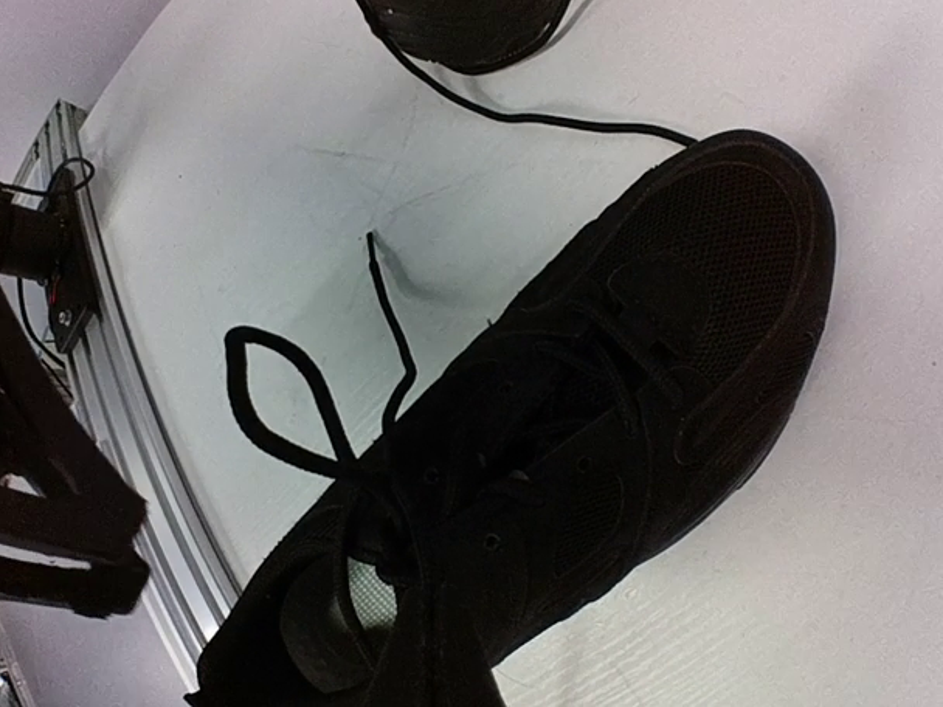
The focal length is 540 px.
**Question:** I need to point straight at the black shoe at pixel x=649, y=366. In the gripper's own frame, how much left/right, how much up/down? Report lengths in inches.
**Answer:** 2.1 inches right and 0.9 inches up.

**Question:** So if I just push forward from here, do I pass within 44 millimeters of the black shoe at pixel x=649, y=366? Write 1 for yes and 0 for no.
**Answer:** 0

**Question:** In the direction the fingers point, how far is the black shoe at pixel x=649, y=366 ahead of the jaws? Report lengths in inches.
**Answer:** 2.0 inches.

